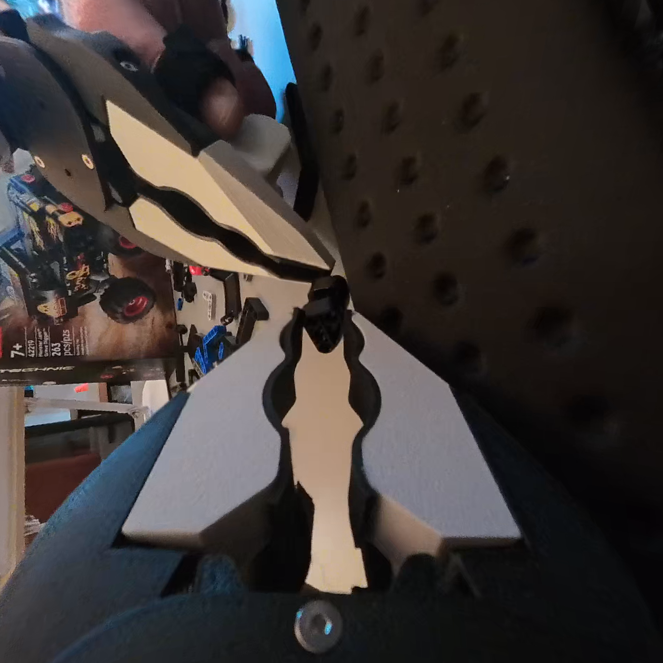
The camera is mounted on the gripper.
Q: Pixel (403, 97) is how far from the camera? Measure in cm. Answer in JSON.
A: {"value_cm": 13.3}
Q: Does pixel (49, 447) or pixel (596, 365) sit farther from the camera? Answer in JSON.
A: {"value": "pixel (49, 447)"}
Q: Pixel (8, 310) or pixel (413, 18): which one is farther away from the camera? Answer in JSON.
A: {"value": "pixel (8, 310)"}
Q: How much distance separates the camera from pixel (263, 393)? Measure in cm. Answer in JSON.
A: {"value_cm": 9.3}
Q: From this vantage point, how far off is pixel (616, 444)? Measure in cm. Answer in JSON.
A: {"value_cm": 8.2}
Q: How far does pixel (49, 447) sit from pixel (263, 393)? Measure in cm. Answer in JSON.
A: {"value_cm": 159.4}
